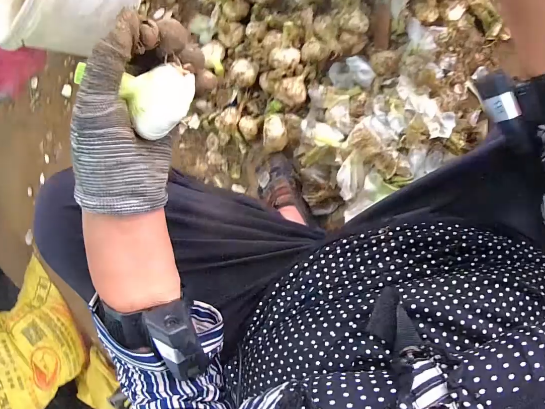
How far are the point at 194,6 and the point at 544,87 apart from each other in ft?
2.232

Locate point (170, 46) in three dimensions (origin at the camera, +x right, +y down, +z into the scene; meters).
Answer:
(-0.068, -0.095, 0.168)

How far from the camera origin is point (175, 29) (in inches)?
6.48

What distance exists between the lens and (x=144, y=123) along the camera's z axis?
17.2 cm

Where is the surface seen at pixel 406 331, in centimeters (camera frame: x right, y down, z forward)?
(8.4, 8.5, 17.6)

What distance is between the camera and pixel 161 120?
6.77 inches

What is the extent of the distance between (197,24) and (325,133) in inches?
15.40

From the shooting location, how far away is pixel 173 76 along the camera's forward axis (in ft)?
0.556

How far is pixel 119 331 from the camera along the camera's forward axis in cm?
21.0

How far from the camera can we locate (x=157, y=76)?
0.170 meters

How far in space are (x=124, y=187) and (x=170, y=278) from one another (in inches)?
3.48

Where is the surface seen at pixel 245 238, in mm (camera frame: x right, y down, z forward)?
(-28, 34, 305)

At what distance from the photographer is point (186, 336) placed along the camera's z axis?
190 mm

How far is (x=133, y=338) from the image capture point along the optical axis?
0.701ft

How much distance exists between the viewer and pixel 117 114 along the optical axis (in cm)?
16.5
